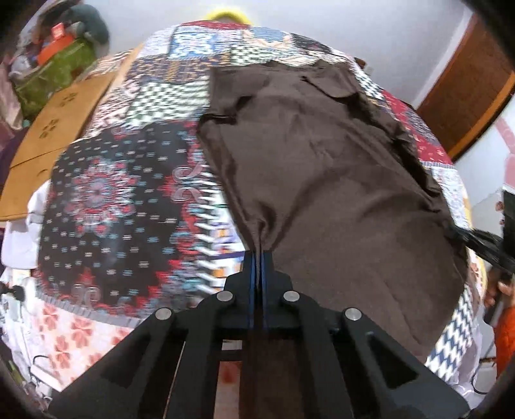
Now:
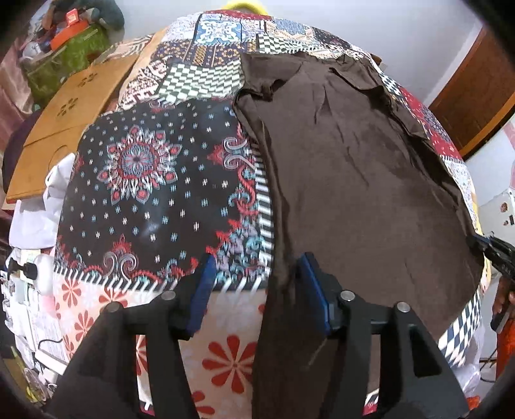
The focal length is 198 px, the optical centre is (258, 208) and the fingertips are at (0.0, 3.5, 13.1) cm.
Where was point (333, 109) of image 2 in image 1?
[303, 123]
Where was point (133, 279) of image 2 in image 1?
[95, 310]
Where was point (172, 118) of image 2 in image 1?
[131, 146]
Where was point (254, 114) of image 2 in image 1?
[215, 142]
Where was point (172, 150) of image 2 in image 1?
[130, 181]
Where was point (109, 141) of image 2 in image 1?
[75, 172]
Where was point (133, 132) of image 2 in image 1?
[95, 163]
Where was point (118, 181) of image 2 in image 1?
[81, 214]
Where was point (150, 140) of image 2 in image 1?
[110, 171]
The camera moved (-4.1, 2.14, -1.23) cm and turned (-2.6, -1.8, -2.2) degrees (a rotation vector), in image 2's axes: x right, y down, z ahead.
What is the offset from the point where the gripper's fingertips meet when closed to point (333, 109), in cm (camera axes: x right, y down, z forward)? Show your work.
Same point in image 1: (303, 123)
Lens distortion: too large to triangulate
Depth ≈ 22.0 cm
Right of the camera ≈ 9.7 cm
Down from the camera ≈ -12.7 cm
Offset = (right, down, depth) − fingertips = (9.7, -12.7, 22.0) − (0.0, 3.5, 13.1) = (9.7, -16.2, 8.9) cm
Would the fingertips close on that exact spot? no
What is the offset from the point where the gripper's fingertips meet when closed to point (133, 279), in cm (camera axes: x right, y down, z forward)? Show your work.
Same point in image 1: (95, 310)
Lens distortion: too large to triangulate
Depth ≈ 13.6 cm
Right of the camera ≈ -10.7 cm
Down from the camera ≈ 6.1 cm
Offset = (right, down, depth) − fingertips = (-10.7, 6.1, 13.6) − (0.0, 3.5, 13.1) = (-10.7, 2.6, 0.5) cm
Would the fingertips close on that exact spot? no
